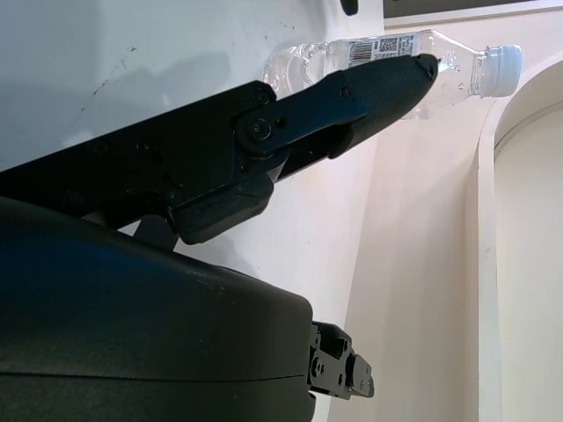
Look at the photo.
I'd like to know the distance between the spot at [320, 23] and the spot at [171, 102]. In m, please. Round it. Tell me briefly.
I get 0.25 m.
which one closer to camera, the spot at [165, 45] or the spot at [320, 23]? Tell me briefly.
The spot at [165, 45].
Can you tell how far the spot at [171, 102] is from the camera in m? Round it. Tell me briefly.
Somewhere near 0.17 m.
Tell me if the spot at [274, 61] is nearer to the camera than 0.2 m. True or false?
false
